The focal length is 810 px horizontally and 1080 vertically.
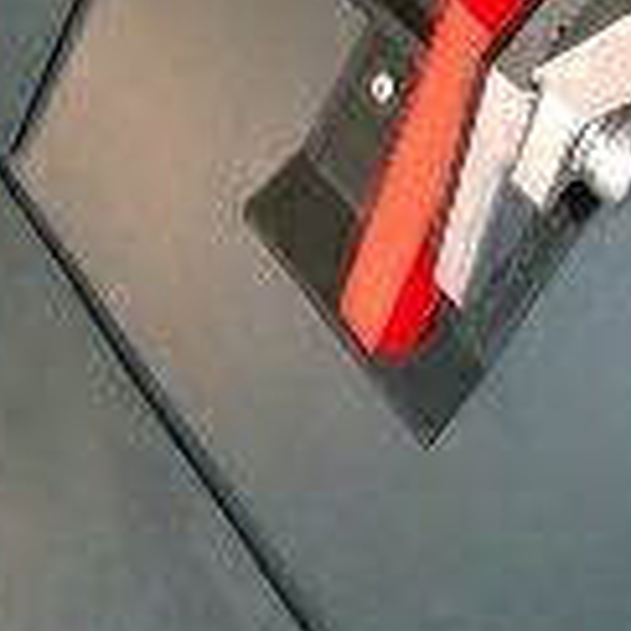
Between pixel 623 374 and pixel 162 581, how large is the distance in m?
0.24

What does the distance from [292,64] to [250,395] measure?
136 mm

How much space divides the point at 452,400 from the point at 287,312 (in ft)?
0.32

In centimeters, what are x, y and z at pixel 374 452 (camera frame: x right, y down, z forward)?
(2.9, 5.1, 41.7)

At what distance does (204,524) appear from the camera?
1.473 feet

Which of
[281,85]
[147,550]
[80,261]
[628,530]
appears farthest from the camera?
[80,261]

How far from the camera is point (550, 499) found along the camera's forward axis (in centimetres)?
38.2

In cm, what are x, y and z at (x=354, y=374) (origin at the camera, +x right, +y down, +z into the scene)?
(1.9, 2.2, 41.5)

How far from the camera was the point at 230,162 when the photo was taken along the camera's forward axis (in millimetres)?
429

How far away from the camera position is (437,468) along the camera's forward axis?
1.324 feet

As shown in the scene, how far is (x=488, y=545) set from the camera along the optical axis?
39.8 centimetres

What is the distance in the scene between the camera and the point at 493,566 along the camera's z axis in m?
0.40

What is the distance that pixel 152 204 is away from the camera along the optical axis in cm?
45.5

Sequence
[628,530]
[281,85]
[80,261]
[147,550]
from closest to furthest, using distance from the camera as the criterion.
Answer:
[628,530] < [281,85] < [147,550] < [80,261]

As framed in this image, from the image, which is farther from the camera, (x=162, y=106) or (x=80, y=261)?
(x=80, y=261)

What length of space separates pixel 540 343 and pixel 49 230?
11.79 inches

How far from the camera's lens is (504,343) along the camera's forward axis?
1.245 ft

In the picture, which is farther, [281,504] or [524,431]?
[281,504]

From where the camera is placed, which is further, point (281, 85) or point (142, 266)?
point (142, 266)

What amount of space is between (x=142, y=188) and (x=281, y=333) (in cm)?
10.5

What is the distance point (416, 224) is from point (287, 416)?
0.15 meters

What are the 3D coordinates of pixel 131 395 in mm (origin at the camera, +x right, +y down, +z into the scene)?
(-107, 35, 466)

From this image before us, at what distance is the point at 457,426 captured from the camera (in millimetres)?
396
